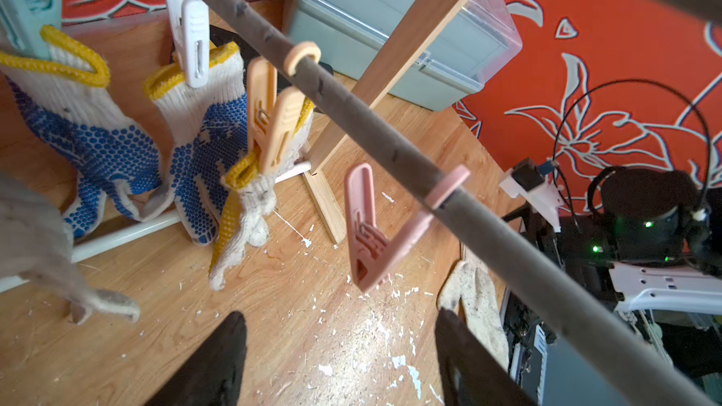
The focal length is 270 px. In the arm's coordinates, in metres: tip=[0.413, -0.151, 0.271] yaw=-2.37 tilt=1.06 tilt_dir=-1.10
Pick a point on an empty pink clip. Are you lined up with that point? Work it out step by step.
Empty pink clip: at (370, 228)
Where the gripper would land, going straight down: (227, 331)
Error right in the picture ≈ 0.012 m
Error up in the picture ≈ 0.032 m
Picture right, in the arm's axes = (cos(yaw), sin(yaw)) = (cos(-2.37), sin(-2.37)) = (-0.717, -0.697)
Picture up, in the arm's axes = (-sin(yaw), cos(yaw)) = (0.697, -0.717)
Move = error right × picture right + error up × picture up = 0.012 × (-0.717, -0.697) + 0.032 × (0.697, -0.717) = (0.014, -0.031) m
New position = tip + move = (0.413, -0.151) + (0.014, -0.031) = (0.427, -0.182) m
Length of the move = √(0.014² + (-0.031)²) = 0.034 m
Lined up (within 0.02 m)? 0.034 ≥ 0.02, so no
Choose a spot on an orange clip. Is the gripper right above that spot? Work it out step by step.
Orange clip: at (274, 131)
Where the gripper would land, going straight down: (227, 331)
Error right in the picture ≈ -0.030 m (measured parallel to the ground, though from here the point appears right of the landing spot)
Error up in the picture ≈ 0.071 m
Picture right, in the arm's axes = (cos(yaw), sin(yaw)) = (cos(-2.37), sin(-2.37)) = (-0.717, -0.697)
Picture up, in the arm's axes = (-sin(yaw), cos(yaw)) = (0.697, -0.717)
Move = error right × picture right + error up × picture up = -0.030 × (-0.717, -0.697) + 0.071 × (0.697, -0.717) = (0.071, -0.030) m
New position = tip + move = (0.413, -0.151) + (0.071, -0.030) = (0.484, -0.181) m
Length of the move = √(0.071² + (-0.030)²) = 0.077 m
Lined up (within 0.02 m)? 0.077 ≥ 0.02, so no
